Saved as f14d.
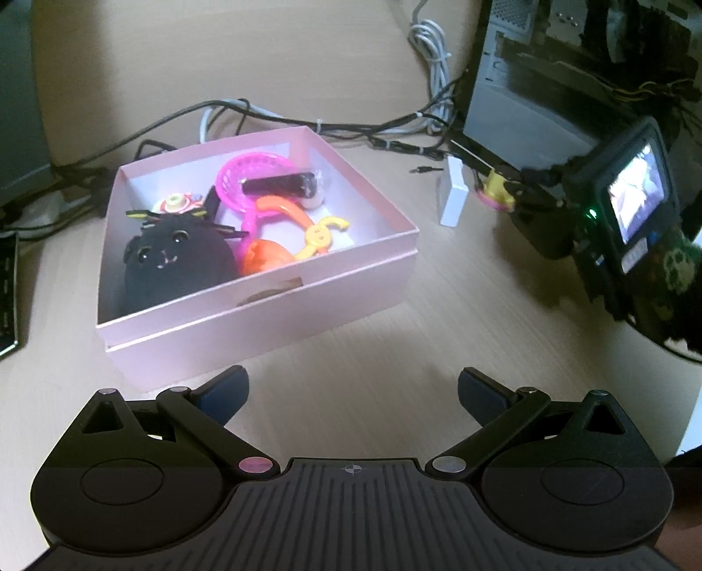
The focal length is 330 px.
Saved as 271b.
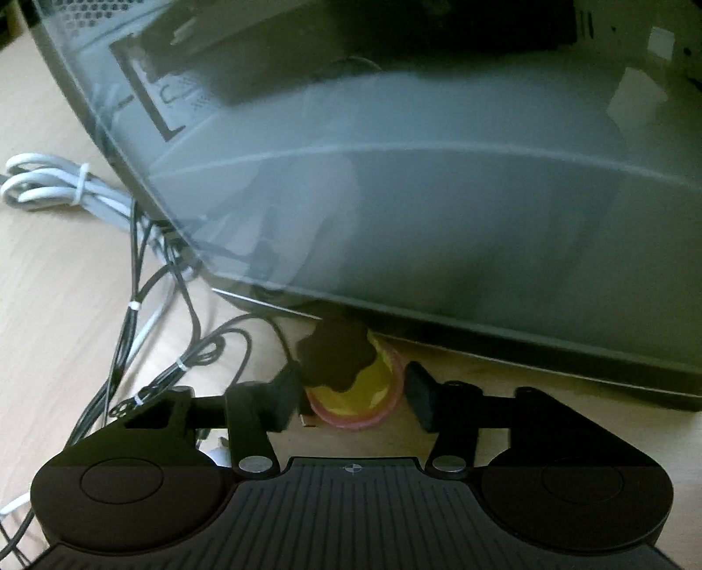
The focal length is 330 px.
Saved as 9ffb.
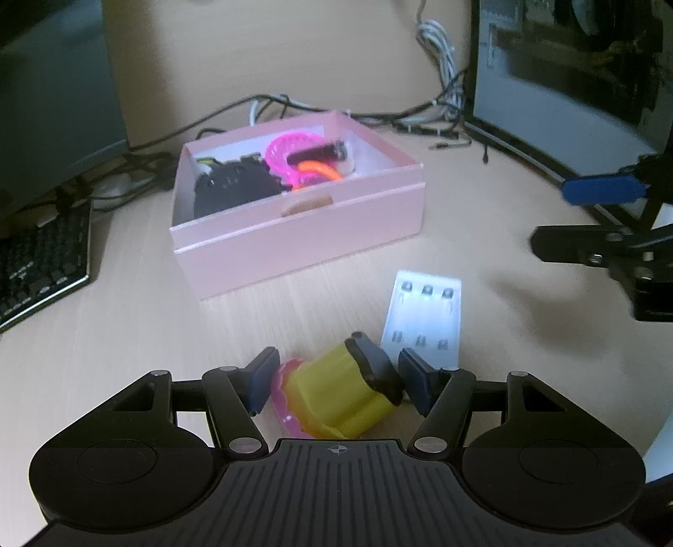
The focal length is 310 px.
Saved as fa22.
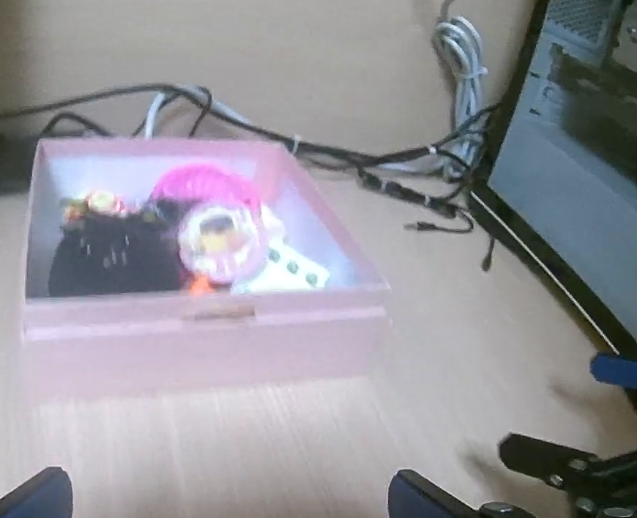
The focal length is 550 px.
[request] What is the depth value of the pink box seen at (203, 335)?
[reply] I'd say 27.0cm.
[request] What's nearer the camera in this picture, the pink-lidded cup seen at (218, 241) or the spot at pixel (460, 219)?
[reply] The pink-lidded cup seen at (218, 241) is nearer.
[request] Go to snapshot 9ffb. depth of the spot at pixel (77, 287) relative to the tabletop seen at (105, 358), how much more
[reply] 5.3cm, approximately.
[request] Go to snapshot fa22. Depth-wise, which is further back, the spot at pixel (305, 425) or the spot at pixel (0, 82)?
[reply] The spot at pixel (0, 82) is further away.
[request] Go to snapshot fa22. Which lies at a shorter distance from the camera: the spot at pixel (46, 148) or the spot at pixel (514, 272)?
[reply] Pretty sure it's the spot at pixel (46, 148).
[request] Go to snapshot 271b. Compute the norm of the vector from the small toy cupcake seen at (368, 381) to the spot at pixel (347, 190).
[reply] I get 8.3cm.
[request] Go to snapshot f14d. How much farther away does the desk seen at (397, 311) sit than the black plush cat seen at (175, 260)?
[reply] About 9.3cm.
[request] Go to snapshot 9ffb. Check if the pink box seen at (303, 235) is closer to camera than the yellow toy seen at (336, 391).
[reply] nope
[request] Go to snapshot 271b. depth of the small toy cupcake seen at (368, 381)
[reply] That's 14.3cm.
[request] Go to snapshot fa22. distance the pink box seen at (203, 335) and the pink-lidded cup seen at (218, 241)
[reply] About 8.3cm.
